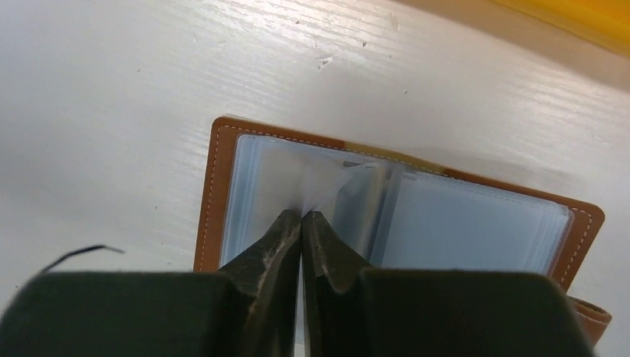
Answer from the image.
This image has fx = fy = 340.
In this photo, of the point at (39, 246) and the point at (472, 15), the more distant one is the point at (39, 246).
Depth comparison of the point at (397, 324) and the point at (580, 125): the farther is the point at (580, 125).
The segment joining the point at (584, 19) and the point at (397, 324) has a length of 12.4 cm.
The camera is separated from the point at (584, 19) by 10.6 cm.
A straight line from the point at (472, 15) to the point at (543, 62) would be 3.6 cm long.
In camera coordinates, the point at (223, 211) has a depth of 16.0 cm.
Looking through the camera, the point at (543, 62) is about 13.8 cm away.
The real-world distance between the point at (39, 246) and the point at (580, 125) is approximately 26.5 cm.
